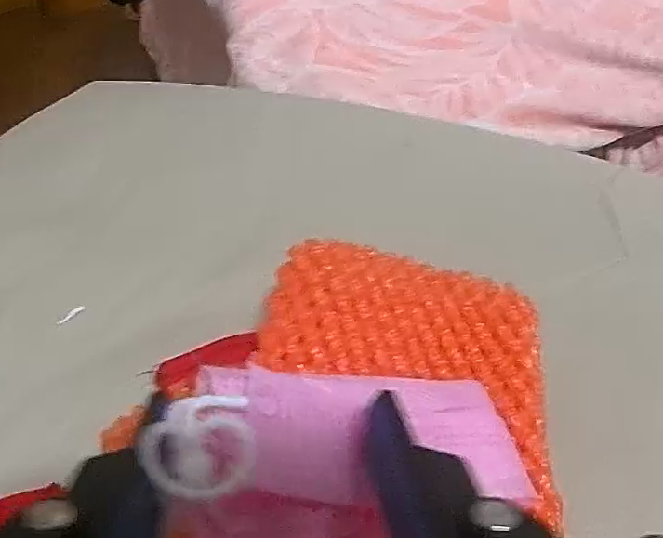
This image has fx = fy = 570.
**Question:** how far between the pink mask seen at (327,452) and the spot at (352,440)
**Answer:** Straight line: 0.6 cm.

**Question:** Does the pink mask seen at (327,452) lie beyond 20 cm of the camera? True or false?
**Answer:** False

**Question:** is the spot at (352,440) more distant from the lens than the spot at (391,146)
True or false?
**Answer:** False

**Question:** Depth order question: does the spot at (201,256) come after the spot at (644,384) going away from the camera? True or false?
**Answer:** True

**Question:** The spot at (230,259) is how far from the camera?
**Answer:** 24.7 cm from the camera.

**Question:** Between the spot at (230,259) and the spot at (644,384), what's the distance?
**Answer:** 17.9 cm or so.

**Question:** What depth would a depth sensor at the camera report for the spot at (512,522)?
**Answer:** Looks like 7.5 cm.

